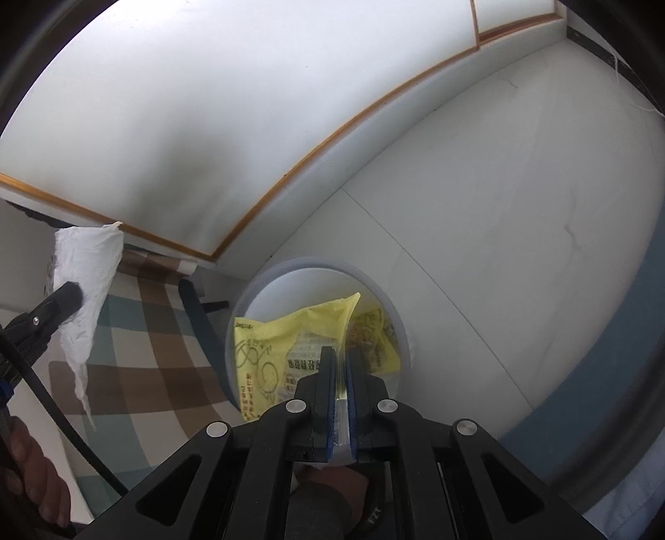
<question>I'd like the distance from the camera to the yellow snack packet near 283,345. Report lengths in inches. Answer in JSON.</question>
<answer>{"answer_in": 5.7}</answer>
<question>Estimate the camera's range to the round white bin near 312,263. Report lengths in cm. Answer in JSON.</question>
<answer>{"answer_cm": 24.8}</answer>
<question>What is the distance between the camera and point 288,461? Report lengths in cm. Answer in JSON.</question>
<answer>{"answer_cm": 6.6}</answer>
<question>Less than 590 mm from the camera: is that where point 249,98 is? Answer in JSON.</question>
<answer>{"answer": true}</answer>
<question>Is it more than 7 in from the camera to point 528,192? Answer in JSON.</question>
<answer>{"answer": true}</answer>
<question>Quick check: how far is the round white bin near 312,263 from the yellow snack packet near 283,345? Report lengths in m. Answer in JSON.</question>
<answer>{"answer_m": 0.119}</answer>
